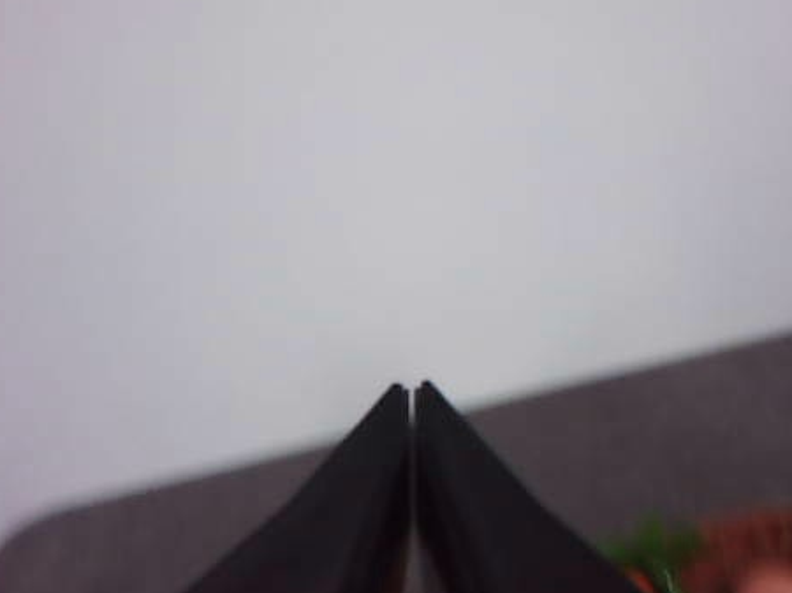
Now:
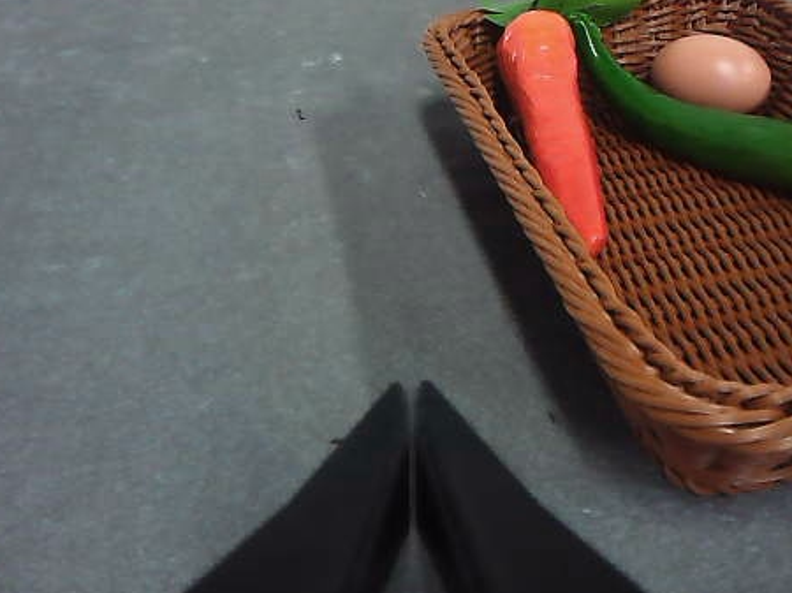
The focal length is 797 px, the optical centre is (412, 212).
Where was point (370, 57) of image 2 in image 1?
hidden
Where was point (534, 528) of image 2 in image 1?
on the gripper
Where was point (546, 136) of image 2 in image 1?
out of view
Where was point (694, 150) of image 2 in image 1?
out of view
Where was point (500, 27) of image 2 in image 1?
hidden
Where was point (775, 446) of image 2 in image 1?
out of view
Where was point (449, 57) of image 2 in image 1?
out of view
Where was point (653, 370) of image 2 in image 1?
out of view
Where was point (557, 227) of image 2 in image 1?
out of view
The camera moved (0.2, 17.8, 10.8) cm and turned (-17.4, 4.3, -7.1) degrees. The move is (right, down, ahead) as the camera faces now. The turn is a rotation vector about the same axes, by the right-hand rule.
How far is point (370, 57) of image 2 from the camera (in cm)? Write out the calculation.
Match in image 1: hidden, so can't triangulate
Estimated depth: about 54.4 cm
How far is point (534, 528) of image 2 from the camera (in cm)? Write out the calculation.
Match in image 1: it moves with the camera, so can't triangulate
Estimated depth: about 8.0 cm
